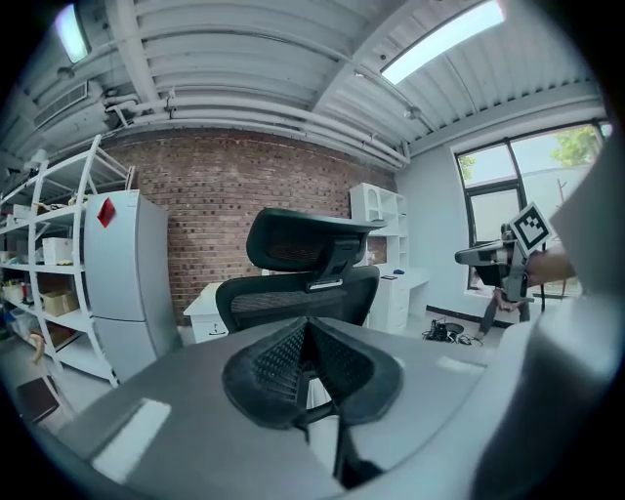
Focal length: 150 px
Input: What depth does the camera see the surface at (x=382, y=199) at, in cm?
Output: Maybe 203 cm.
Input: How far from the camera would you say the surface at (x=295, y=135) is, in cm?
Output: That's 160 cm.
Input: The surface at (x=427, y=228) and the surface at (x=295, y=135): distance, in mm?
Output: My estimate is 2448 mm.
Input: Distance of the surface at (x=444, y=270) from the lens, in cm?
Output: Its depth is about 182 cm.
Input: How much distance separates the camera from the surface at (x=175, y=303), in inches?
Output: It's roughly 44 in from the lens.
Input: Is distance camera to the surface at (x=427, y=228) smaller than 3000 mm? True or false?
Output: true
